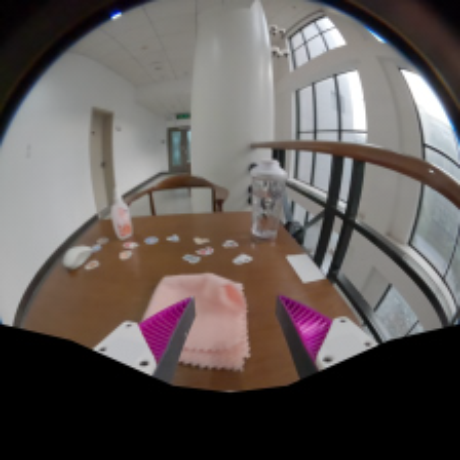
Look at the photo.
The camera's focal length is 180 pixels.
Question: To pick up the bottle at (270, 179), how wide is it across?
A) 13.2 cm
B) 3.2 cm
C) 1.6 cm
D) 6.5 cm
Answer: D

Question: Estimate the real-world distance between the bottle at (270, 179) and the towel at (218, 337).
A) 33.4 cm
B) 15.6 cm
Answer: A

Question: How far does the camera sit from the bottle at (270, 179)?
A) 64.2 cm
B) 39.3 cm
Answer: B

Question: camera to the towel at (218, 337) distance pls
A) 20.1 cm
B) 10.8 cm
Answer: A

